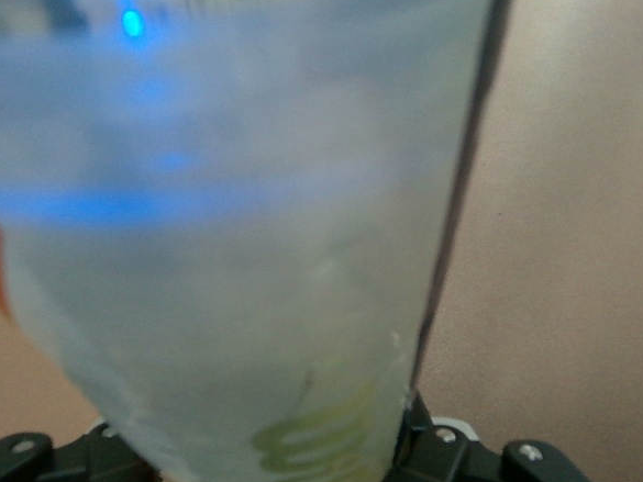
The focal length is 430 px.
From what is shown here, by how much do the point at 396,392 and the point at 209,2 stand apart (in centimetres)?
12.7

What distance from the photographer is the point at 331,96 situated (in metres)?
0.14

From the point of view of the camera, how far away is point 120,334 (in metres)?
0.10

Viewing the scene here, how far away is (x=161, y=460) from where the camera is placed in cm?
7.0

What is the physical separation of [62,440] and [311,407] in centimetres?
19.6

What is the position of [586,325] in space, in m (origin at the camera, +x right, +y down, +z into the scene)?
(0.142, 0.045, 0.227)

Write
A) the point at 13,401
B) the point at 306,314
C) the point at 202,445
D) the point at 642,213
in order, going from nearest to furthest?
the point at 202,445, the point at 306,314, the point at 13,401, the point at 642,213

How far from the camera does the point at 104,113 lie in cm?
12.4

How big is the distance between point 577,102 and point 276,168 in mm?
366

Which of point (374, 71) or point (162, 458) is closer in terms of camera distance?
point (162, 458)

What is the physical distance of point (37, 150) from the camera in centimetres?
12.1

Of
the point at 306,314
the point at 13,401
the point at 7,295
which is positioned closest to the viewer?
the point at 306,314

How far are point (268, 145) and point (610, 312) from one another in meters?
0.21

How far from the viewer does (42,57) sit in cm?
12.3

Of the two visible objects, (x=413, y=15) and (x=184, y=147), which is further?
(x=413, y=15)

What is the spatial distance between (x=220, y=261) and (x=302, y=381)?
0.05 metres

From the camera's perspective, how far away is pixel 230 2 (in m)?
0.14

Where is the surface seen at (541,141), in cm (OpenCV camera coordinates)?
(18.0, -8.2, 34.8)

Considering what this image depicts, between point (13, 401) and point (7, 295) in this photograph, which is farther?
point (13, 401)

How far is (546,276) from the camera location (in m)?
0.25

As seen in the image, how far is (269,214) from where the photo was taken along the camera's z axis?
0.13 metres

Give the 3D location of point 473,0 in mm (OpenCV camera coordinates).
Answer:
(123, -195, 344)
